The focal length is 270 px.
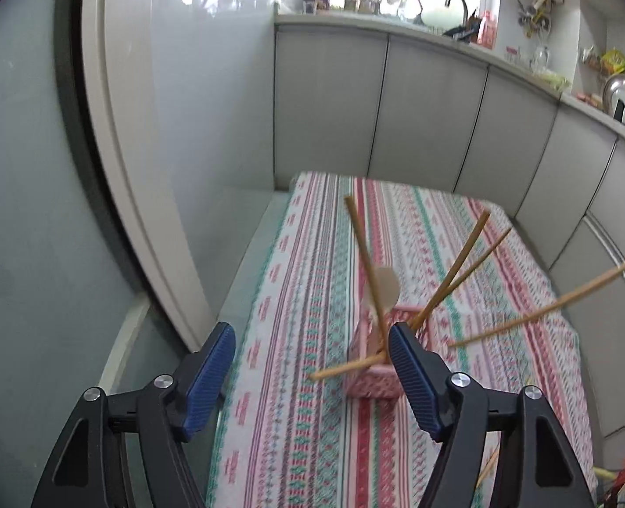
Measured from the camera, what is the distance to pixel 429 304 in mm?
248

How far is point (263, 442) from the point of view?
0.774ft

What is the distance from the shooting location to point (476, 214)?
0.604 metres

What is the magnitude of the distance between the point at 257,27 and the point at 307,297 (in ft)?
2.540

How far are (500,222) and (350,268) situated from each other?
0.476m

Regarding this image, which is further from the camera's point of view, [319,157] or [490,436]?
[319,157]

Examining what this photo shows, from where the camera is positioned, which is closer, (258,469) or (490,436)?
(258,469)

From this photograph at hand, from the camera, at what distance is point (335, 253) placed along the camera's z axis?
1.538 feet

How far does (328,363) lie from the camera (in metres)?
0.316

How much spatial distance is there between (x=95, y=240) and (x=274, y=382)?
244mm

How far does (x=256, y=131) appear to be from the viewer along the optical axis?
0.814m

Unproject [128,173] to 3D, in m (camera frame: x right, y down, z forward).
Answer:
(-0.138, -0.061, 0.162)

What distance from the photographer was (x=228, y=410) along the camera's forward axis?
26.0 centimetres

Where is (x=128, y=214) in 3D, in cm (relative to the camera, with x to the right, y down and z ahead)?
(-14.2, -3.1, 17.1)

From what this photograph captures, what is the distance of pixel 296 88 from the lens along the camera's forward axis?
2.885 ft

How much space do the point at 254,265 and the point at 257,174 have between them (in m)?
0.324

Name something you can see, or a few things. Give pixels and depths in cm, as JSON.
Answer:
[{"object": "pale spoon", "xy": [386, 288], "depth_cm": 24.3}, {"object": "basket", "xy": [375, 367], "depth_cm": 21.5}, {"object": "striped cloth", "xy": [313, 277], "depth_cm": 42.4}]

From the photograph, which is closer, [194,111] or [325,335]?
[325,335]
